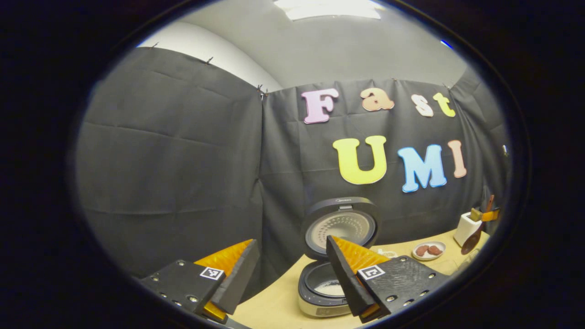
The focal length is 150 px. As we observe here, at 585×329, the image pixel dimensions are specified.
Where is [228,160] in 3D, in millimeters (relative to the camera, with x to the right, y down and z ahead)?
(-403, -34, 856)

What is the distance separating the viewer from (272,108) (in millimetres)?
1202

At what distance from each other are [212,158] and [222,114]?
1.190 feet

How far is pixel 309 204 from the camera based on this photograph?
0.892 m

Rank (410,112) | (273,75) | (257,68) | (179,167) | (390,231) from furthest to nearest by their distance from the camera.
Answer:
(273,75), (257,68), (410,112), (390,231), (179,167)

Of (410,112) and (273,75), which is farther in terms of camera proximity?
(273,75)

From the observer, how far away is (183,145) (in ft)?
1.937

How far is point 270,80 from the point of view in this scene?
98.18 inches

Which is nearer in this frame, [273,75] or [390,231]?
[390,231]

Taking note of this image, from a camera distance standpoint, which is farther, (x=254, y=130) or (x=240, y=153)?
(x=254, y=130)

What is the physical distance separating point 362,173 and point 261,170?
710 mm

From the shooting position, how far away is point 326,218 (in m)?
0.348

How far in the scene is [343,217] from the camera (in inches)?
13.58

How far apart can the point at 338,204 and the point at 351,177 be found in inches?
21.77

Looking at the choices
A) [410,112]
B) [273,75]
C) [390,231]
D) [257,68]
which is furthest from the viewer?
[273,75]

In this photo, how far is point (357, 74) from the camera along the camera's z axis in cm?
210.3

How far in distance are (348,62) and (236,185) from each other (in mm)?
2786

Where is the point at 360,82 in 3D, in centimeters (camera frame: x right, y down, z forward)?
(58.7, -80.6, 97.3)

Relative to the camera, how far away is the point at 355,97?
3.136 feet

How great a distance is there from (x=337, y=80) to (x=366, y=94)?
0.324 meters

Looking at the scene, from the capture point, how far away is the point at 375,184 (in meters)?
0.779

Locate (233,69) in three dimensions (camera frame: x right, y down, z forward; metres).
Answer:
(-0.844, -1.550, 1.536)

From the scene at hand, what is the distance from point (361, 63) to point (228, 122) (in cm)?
255.6
